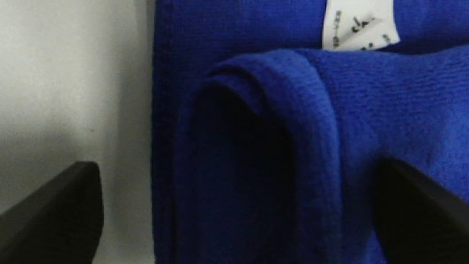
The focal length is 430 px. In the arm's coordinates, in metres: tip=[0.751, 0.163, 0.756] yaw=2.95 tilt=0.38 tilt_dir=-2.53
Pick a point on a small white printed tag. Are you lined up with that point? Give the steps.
Small white printed tag: at (360, 19)
Spot straight below the gripper: (238, 192)
Error right in the picture ≈ 0.047 m
Error up in the picture ≈ 0.049 m
Picture right, in the arm's axes = (cos(yaw), sin(yaw)) = (cos(2.95), sin(2.95)) = (-0.982, 0.190)
Picture up, in the arm's axes = (-sin(yaw), cos(yaw)) = (-0.190, -0.982)
Move = error right × picture right + error up × picture up = 0.047 × (-0.982, 0.190) + 0.049 × (-0.190, -0.982) = (-0.055, -0.039) m
Goal = tip + move = (0.751, 0.163) + (-0.055, -0.039) = (0.696, 0.124) m
Length of the move = √((-0.055)² + (-0.039)²) = 0.067 m
Lined up (within 0.02 m)? 0.067 ≥ 0.02, so no
